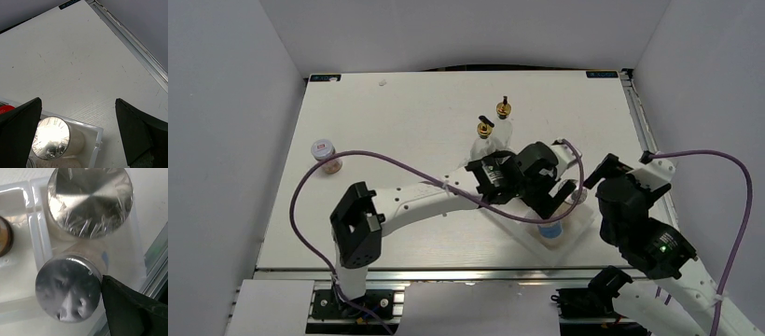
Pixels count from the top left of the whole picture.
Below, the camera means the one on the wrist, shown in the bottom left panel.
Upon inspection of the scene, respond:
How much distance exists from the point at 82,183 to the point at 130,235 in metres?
0.121

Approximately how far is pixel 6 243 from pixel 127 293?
0.603 ft

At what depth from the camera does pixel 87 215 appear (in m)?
0.150

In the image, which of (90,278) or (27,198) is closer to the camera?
(90,278)

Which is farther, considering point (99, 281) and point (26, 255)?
point (26, 255)

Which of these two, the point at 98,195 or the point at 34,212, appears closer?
the point at 98,195

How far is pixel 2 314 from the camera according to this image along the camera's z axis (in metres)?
0.250

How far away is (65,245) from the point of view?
0.299 metres

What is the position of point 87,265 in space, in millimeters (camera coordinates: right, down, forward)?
(2, 10, 143)

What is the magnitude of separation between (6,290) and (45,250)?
0.384 feet

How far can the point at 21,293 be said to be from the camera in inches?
11.40

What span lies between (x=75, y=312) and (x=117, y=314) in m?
0.041

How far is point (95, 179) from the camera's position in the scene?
5.90 inches

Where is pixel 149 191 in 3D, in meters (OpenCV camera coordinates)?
(0.104, -0.098, 0.329)

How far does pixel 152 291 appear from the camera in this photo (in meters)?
0.335

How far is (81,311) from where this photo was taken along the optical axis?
143 mm

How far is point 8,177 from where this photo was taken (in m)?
0.284
